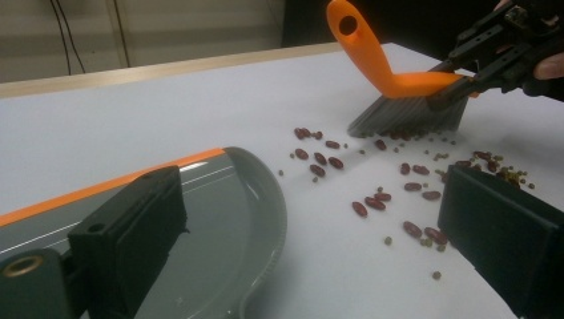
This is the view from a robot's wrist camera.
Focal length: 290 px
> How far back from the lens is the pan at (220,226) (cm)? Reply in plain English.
Maybe 19.9 centimeters.
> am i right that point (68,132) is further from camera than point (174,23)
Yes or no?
no
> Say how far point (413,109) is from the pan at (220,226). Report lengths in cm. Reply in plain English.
Best guess: 24.2 centimeters.
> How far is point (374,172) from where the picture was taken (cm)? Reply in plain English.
About 26.8 centimeters.
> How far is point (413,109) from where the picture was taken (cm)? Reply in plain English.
Estimated at 31.6 centimeters.
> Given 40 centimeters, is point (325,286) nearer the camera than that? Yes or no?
yes
